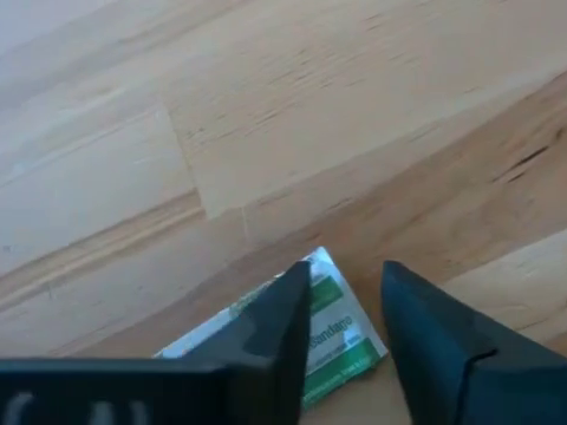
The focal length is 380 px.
From where this photo was taken, how far away is point [377, 320]? Roughly is fine. Tell me briefly. Point [377, 320] sits about 11 cm away.
What's the distance to point [43, 227] from the camera position? Roughly is fine. Tell me briefly. It's roughly 13 cm from the lens.
At what distance from the camera does point [28, 274] appear? Roughly is fine. Tell me briefly. Maybe 13 cm.
Figure out whether point [515, 396] or point [399, 170] is nearer the camera. Tell me briefly. Point [515, 396].
Need to know if point [470, 163] is further from the camera than point [467, 391]. (Y/N) Y
How far apart, point to point, are point [43, 227] and point [467, 391]? Roughly is fine. Tell me briefly. I'd say 13 cm.
